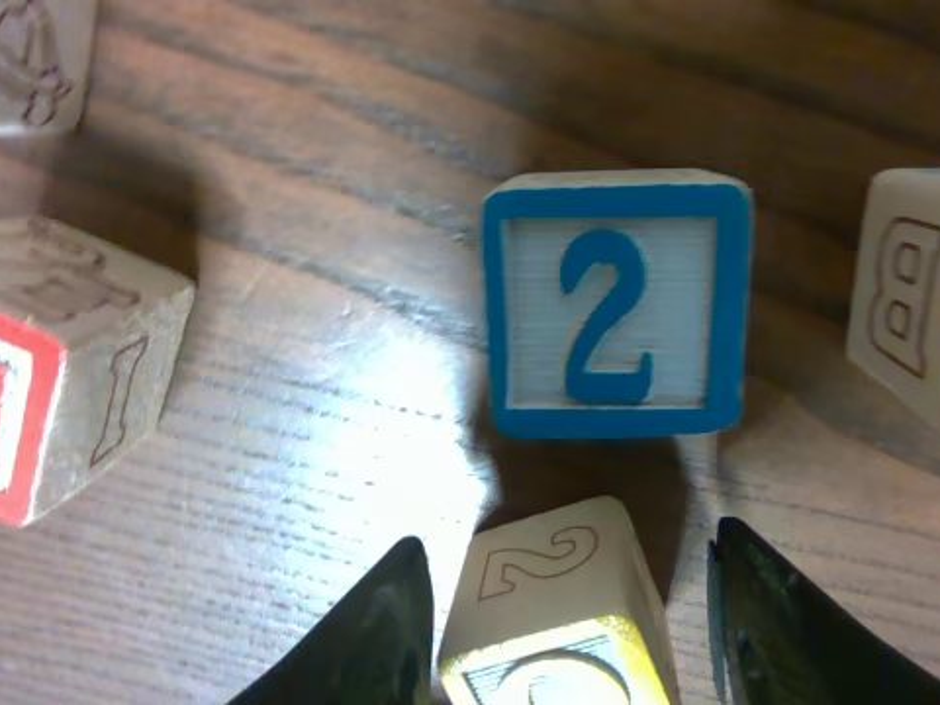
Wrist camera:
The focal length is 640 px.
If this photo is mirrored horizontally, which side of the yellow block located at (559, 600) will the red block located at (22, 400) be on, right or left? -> Right.
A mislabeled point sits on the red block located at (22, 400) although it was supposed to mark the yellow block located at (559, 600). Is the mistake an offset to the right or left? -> Left.
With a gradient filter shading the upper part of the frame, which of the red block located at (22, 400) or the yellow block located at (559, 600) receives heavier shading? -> The red block.
